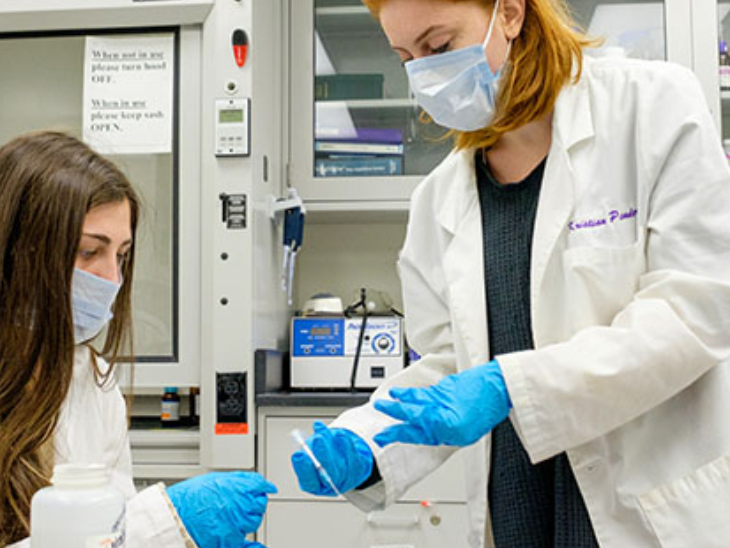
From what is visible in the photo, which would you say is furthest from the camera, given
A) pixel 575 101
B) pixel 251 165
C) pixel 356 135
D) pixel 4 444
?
pixel 356 135

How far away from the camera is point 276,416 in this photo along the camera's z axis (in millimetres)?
2154

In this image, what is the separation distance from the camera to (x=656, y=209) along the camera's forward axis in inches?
42.3

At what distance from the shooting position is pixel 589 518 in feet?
3.49

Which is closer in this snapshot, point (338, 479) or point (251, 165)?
point (338, 479)

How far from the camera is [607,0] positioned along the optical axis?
2.63m

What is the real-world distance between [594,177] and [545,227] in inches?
3.3

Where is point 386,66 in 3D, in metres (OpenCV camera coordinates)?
(0.06, -0.62, 2.72)

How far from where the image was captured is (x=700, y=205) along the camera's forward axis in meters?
1.05

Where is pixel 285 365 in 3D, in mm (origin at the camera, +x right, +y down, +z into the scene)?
(-217, 247, 2484)

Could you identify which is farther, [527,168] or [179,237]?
[179,237]

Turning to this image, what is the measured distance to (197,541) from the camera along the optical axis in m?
0.79

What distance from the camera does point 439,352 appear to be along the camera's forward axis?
1.36 metres

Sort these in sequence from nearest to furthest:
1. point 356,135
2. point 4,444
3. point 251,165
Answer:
point 4,444 < point 251,165 < point 356,135

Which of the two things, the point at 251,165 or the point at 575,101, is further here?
the point at 251,165

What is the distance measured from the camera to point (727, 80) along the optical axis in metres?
2.54

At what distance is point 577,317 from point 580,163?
19 centimetres

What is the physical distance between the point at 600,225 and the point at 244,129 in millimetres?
1198

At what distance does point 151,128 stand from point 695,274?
155 centimetres

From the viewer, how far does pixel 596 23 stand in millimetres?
2658

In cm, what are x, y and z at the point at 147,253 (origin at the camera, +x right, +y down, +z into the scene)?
(-55, -5, 228)

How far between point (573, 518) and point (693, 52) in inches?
70.7

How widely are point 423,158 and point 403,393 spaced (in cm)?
171
